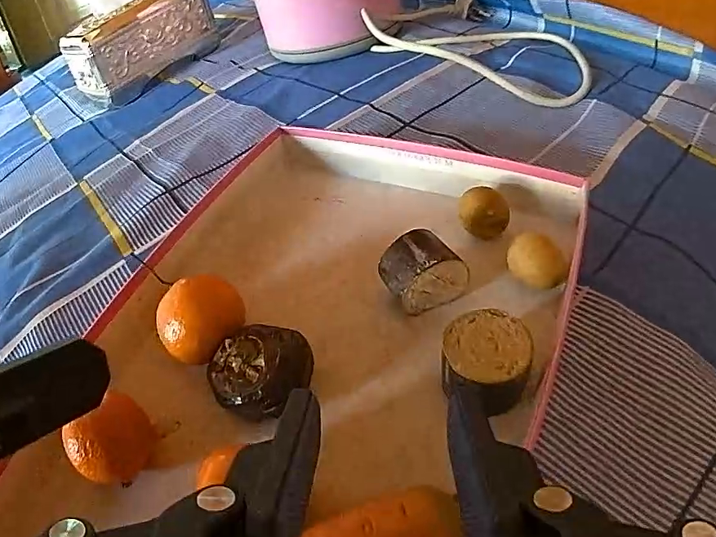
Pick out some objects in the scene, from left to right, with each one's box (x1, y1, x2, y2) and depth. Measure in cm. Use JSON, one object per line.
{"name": "orange carrot", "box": [195, 444, 245, 490], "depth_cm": 15.2}
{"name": "dark cut vegetable piece", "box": [207, 324, 314, 421], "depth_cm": 18.5}
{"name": "dark cut vegetable piece", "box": [378, 229, 469, 316], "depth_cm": 20.4}
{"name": "dark cut vegetable piece", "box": [441, 308, 533, 416], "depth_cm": 17.5}

